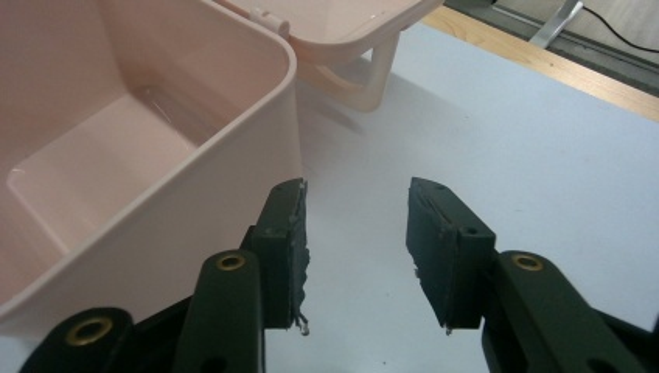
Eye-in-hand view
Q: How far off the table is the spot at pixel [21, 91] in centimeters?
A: 4.9 centimeters
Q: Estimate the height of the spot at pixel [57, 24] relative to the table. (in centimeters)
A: 7.8 centimeters
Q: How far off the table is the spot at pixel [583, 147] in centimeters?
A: 0.0 centimeters
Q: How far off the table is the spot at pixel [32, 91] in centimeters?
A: 4.5 centimeters
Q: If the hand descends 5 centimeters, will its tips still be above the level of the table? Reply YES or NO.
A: YES
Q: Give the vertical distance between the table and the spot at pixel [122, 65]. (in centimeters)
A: 2.8 centimeters
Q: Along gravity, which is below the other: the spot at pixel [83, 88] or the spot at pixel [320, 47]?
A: The spot at pixel [83, 88]
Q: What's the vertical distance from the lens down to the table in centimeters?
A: 22.7 centimeters
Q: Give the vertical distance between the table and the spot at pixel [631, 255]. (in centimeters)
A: 0.0 centimeters
